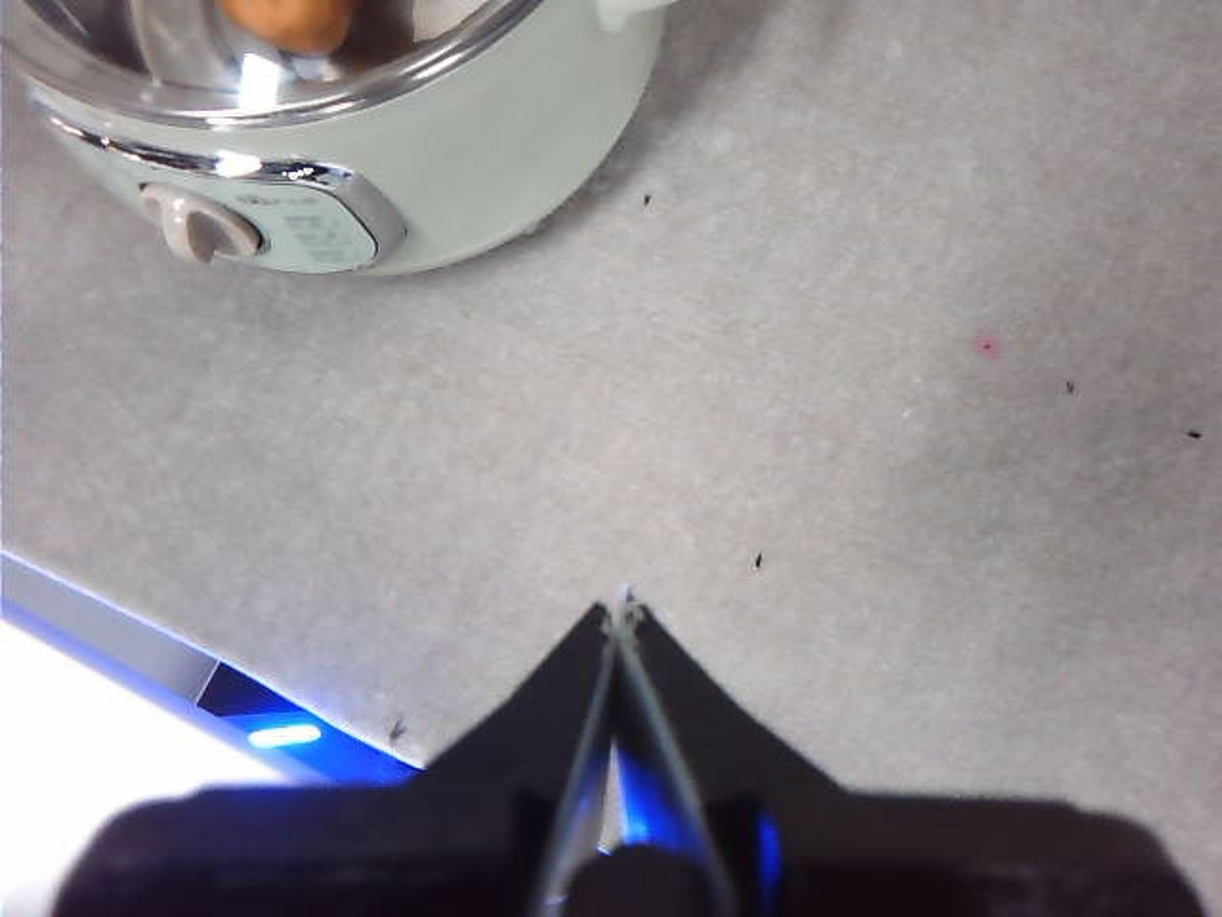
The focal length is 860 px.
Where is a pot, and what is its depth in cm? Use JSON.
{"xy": [461, 172], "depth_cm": 29.8}
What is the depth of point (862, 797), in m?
0.059
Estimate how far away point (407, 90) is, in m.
0.255
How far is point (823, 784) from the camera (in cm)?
8.3
